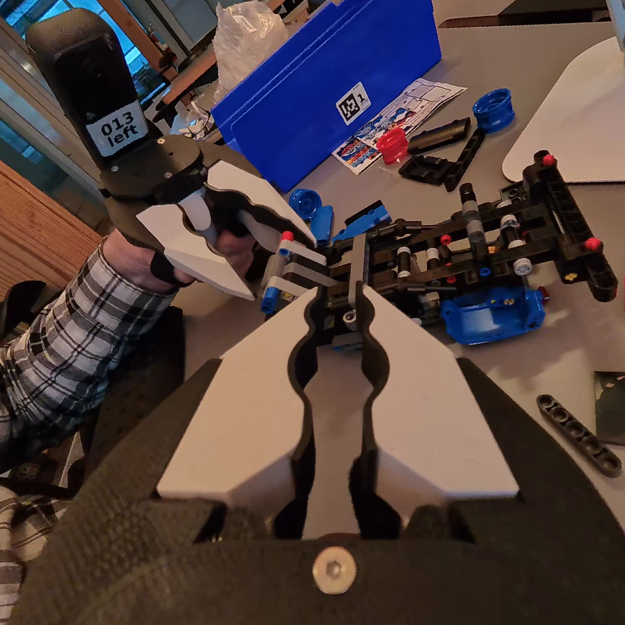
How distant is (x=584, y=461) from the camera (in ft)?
0.448

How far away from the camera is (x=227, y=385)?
0.286 ft

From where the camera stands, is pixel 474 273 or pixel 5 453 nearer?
pixel 474 273

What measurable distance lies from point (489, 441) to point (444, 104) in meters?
0.418

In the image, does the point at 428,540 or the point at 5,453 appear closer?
the point at 428,540

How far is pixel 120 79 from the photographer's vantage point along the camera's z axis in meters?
0.238

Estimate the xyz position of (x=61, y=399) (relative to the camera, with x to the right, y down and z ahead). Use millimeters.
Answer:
(-265, 95, 402)

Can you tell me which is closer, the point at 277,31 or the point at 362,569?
the point at 362,569

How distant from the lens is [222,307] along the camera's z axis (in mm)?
402

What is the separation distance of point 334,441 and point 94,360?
0.991ft

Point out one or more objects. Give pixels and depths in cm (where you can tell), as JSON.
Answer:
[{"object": "blue bin", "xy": [328, 81], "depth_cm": 42.4}, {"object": "black beam", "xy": [577, 434], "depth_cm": 13.9}, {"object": "sticker sheet", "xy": [402, 123]}, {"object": "blue shell", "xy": [490, 314], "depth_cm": 17.5}]

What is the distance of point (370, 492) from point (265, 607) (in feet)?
0.496

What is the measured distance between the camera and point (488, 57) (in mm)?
390

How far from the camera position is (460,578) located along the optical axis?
1.81 inches

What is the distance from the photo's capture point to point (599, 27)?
1.004ft

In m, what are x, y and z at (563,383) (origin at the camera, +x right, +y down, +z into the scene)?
(0.119, 0.034, 0.158)

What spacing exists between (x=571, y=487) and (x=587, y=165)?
0.243 meters

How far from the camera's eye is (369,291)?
125 mm
